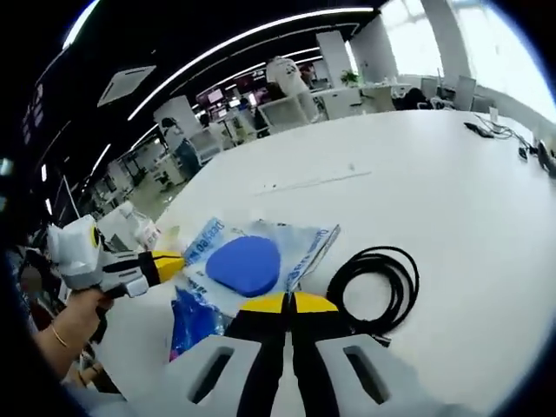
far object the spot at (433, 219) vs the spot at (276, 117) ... the spot at (276, 117)
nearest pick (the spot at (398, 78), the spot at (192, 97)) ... the spot at (398, 78)
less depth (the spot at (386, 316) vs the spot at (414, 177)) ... the spot at (386, 316)
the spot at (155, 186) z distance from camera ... 13 ft
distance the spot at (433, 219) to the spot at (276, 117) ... 6 ft
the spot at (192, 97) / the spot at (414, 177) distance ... 21 ft
